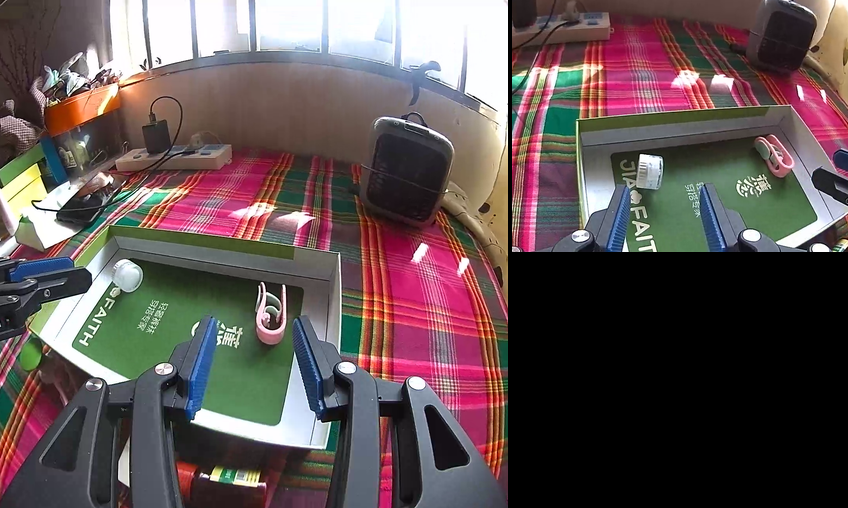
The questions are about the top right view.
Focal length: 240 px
The breadth of the small white jar at (x=649, y=170) is about 0.8 inches.
The distance from the small white jar at (x=649, y=170) to the small grey heater at (x=782, y=34) is 12.7 inches.
The depth at the small grey heater at (x=782, y=34) is 13.1 inches.
Relative to the camera, the power strip at (x=541, y=33) sits at a depth of 12.6 inches.
